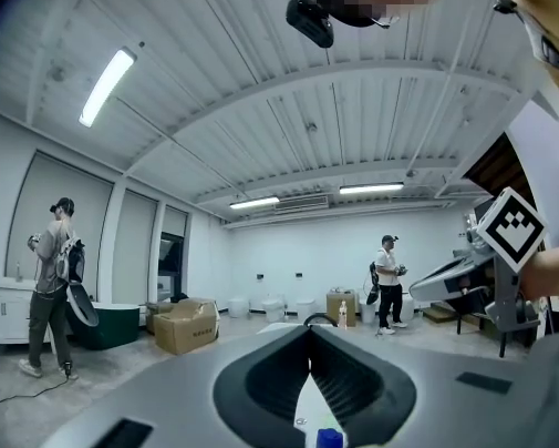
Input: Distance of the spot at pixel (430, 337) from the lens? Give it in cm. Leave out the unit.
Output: 149.1
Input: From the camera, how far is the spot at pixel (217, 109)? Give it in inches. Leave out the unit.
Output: 63.8
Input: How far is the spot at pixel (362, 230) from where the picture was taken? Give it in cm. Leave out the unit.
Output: 370.1
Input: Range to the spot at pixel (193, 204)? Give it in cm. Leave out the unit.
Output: 380.5
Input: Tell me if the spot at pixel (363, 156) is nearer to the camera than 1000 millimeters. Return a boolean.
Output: false
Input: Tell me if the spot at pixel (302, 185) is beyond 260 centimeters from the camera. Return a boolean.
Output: true
